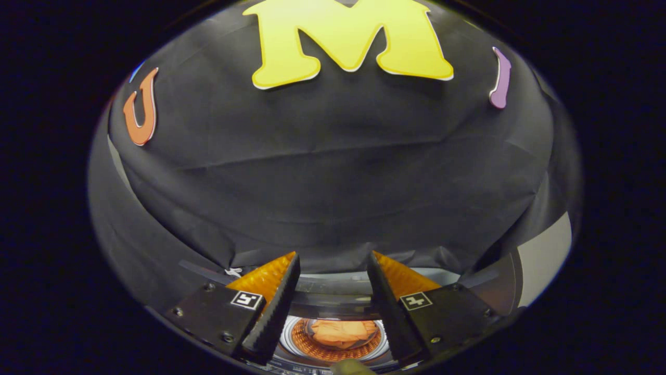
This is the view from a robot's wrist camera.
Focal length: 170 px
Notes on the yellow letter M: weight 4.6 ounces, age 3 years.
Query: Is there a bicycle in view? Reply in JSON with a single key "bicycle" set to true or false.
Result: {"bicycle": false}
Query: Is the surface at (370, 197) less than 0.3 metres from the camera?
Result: no
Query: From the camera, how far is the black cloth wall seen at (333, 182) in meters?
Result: 0.416 metres
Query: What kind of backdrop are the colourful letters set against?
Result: Creased black cloth or sheeting
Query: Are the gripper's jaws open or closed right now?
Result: The gripper is open, with a gap between its two jaws.
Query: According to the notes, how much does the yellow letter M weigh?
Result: 4.6 ounces
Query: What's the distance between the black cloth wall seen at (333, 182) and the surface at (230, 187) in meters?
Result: 0.301 metres
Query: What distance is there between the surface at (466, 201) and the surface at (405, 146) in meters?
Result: 0.449 metres
